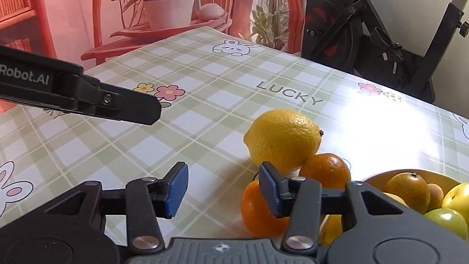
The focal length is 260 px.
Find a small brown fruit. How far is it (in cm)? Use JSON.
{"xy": [408, 185], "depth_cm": 14.6}
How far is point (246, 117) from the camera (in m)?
0.290
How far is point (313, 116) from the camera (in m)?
0.289
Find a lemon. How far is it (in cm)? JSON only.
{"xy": [283, 138], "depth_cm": 19.1}
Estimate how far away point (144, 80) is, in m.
0.365
